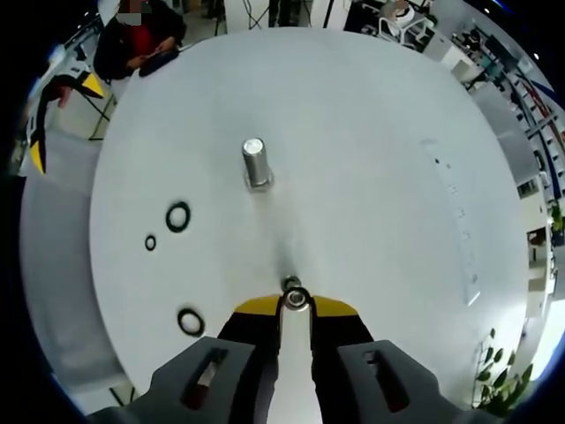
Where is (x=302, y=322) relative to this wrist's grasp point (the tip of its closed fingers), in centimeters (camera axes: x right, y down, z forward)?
(0.9, 4.9, 4.7)

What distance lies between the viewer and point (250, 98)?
23.2 centimetres

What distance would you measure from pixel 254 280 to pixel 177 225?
0.107 metres

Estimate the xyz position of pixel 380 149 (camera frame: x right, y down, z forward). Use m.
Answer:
(0.125, -0.092, 0.226)

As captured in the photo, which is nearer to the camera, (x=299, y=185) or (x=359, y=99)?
(x=299, y=185)

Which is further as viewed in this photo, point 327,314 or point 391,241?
point 391,241

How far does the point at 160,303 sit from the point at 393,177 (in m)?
0.331

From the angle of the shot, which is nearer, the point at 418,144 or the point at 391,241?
the point at 391,241

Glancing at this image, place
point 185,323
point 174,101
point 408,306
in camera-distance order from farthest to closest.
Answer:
point 174,101 > point 408,306 > point 185,323

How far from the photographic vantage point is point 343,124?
0.758ft

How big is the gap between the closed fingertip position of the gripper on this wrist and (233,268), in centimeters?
8.3

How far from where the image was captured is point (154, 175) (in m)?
0.196

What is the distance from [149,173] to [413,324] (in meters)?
0.406

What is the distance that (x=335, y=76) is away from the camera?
0.259 m

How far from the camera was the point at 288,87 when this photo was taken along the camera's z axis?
9.55 inches

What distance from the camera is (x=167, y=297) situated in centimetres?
16.6

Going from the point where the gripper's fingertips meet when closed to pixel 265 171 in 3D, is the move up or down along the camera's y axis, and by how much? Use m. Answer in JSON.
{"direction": "up", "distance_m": 0.104}

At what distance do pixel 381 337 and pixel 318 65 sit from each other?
443 mm

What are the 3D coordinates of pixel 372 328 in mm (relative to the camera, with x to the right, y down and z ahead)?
(97, 130, 174)

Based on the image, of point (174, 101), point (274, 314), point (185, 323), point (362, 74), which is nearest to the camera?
point (274, 314)

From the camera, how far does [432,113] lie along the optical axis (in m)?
0.268

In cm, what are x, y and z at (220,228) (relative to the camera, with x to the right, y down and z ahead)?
(-7.3, 1.3, 18.8)

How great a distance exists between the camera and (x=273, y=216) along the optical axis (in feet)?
0.641

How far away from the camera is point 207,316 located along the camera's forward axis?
16.6cm

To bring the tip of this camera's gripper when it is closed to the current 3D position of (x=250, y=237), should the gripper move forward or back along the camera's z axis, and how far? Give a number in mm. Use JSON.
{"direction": "forward", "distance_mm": 63}

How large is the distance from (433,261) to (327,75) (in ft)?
1.123

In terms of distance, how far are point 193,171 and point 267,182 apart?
3.77 inches
